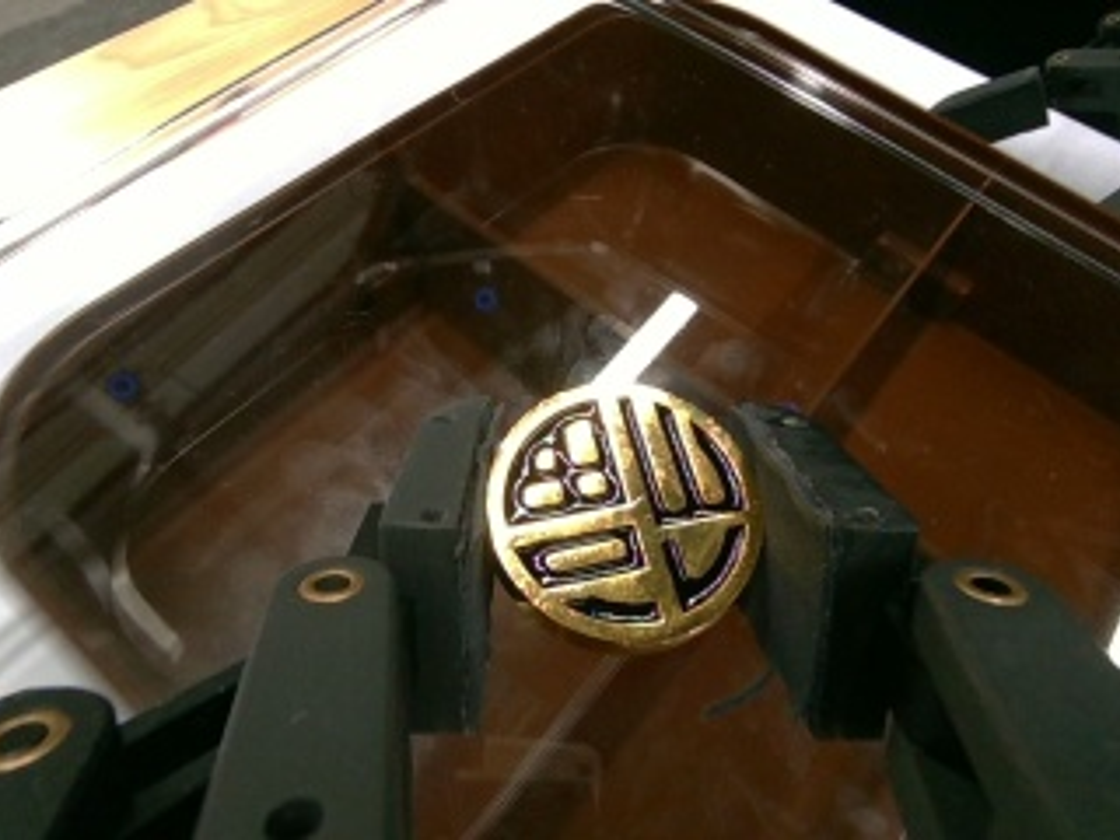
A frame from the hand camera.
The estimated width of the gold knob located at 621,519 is 3.2 cm.
